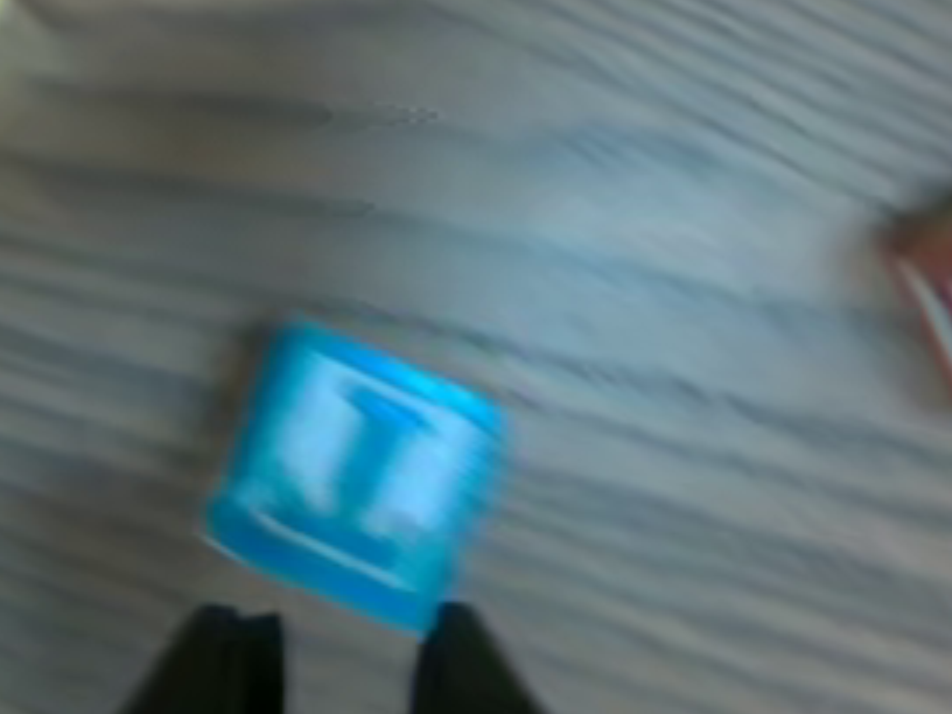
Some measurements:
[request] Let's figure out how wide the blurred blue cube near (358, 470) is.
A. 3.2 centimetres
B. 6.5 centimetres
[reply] A. 3.2 centimetres
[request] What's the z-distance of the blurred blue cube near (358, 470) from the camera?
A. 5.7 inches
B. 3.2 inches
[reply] A. 5.7 inches
